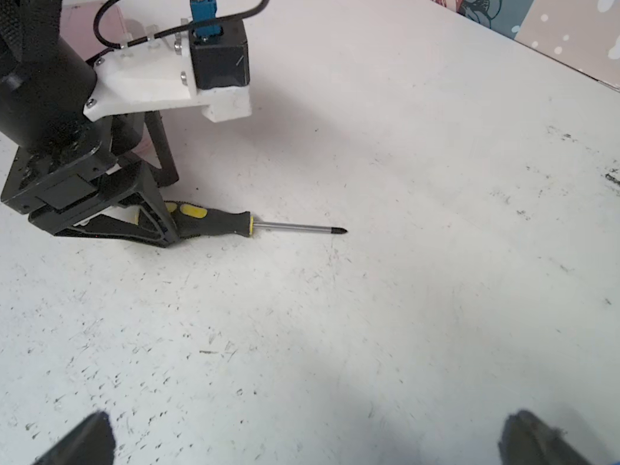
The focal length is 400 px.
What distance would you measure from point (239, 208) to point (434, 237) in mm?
159

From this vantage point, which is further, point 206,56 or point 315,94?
point 315,94

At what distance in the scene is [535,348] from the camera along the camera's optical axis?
279 mm

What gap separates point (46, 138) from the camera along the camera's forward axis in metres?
0.21

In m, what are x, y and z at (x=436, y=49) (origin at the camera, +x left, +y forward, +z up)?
(-0.152, 0.463, 0.207)

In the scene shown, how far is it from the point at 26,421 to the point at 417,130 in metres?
0.36

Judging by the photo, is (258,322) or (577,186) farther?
(577,186)

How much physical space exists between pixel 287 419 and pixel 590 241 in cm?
28.0

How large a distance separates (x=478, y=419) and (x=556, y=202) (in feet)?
0.66

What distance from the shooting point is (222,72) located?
0.21 m

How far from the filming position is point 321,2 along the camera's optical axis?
1.639 feet

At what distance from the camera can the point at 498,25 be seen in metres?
0.53

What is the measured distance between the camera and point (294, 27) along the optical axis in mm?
465

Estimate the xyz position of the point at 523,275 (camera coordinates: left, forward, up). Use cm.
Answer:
(-16.5, 30.9, -3.0)

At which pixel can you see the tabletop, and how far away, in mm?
(358, 285), 294 mm

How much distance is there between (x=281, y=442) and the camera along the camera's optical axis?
23.8 centimetres

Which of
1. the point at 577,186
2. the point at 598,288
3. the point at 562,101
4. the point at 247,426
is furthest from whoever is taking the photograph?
the point at 562,101

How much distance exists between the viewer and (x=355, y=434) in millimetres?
244
